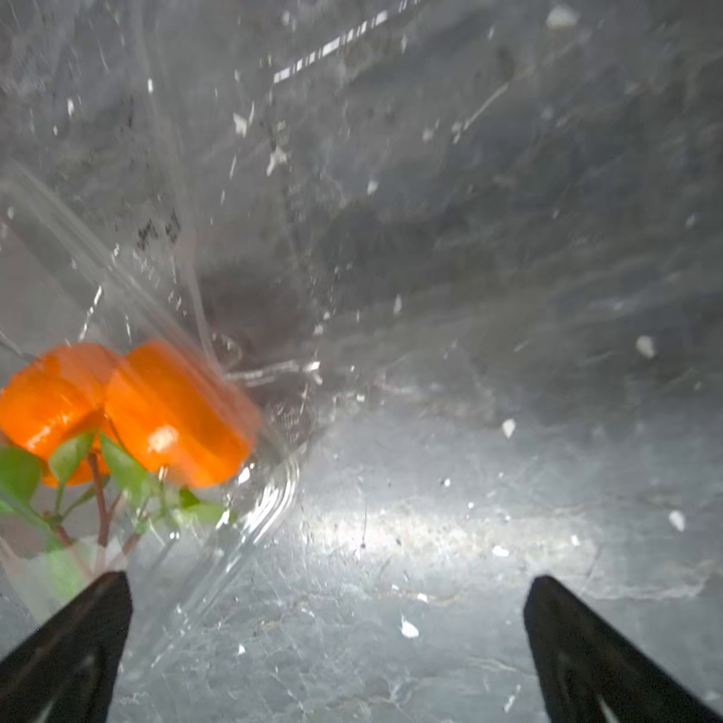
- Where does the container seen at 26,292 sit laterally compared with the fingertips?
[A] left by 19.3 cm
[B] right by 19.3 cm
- A
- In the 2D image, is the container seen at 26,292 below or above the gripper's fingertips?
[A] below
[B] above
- B
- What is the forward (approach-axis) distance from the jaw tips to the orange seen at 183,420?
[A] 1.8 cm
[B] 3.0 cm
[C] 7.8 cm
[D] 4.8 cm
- C
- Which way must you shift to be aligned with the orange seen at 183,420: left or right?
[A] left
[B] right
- A
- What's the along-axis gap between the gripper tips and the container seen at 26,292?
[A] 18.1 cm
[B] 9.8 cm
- A
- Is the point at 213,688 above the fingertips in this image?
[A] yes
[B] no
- B
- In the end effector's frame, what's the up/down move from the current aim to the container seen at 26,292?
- Up by 1.2 cm.
